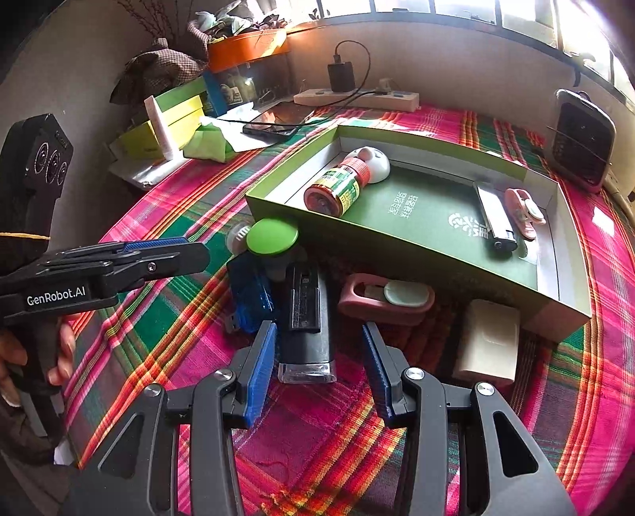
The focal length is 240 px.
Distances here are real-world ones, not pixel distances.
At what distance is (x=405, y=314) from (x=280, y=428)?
0.280 feet

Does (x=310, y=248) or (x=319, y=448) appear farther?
(x=310, y=248)

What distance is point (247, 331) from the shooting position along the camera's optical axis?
131 millimetres

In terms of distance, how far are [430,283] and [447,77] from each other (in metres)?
0.497

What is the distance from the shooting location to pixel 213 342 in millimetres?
138

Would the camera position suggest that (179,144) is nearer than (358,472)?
No

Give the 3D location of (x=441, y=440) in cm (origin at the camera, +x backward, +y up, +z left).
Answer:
(-4.5, -4.6, -3.3)

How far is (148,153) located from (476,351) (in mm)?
676

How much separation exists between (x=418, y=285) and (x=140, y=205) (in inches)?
14.76

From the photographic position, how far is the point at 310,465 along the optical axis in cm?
8.7

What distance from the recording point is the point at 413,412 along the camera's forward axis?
6.2cm

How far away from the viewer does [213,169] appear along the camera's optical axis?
0.300 meters

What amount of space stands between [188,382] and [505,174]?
301 millimetres

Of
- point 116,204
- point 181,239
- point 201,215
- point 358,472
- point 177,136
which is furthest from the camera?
point 116,204

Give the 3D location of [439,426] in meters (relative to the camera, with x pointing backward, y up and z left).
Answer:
(-0.051, -0.044, -0.035)

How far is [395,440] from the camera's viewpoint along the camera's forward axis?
0.089 meters

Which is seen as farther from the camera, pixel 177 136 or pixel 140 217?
pixel 177 136

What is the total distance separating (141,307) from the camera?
166mm

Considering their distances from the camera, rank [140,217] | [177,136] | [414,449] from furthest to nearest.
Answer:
1. [177,136]
2. [140,217]
3. [414,449]

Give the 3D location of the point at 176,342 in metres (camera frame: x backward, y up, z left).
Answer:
(-0.141, -0.052, 0.095)

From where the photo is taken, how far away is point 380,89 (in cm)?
36.9

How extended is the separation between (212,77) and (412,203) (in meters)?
0.598

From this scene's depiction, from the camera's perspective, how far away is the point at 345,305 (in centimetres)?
12.2
